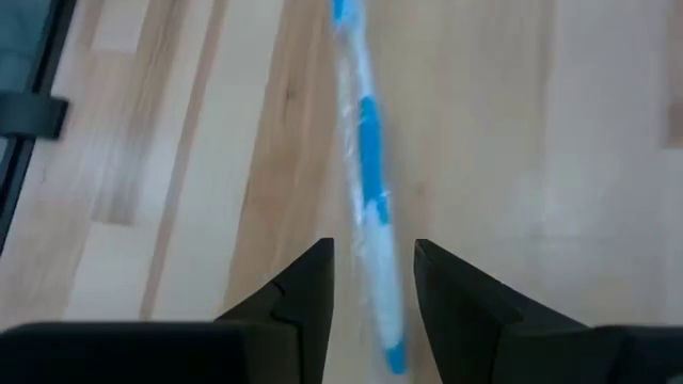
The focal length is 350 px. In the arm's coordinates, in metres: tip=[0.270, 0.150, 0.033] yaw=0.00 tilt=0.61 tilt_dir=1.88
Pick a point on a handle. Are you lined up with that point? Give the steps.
Handle: pixel (370, 203)
Going straight down, the gripper lands at: (385, 256)
Offset right in the picture ≈ -0.006 m
Offset up in the picture ≈ 0.023 m
Picture right, in the arm's axes = (cos(yaw), sin(yaw)) = (cos(0.00), sin(0.00)) = (1.000, 0.000)
Picture up, in the arm's axes = (-sin(yaw), cos(yaw)) = (0.000, 1.000)
Move = offset right × picture right + offset up × picture up = -0.006 × (1.000, 0.000) + 0.023 × (0.000, 1.000) = (-0.006, 0.023) m
Goal = tip + move = (0.270, 0.150) + (-0.006, 0.023) = (0.264, 0.173) m
Distance to move = √((-0.006)² + 0.023²) = 0.024 m
Lined up (within 0.02 m)? 0.024 ≥ 0.02, so no
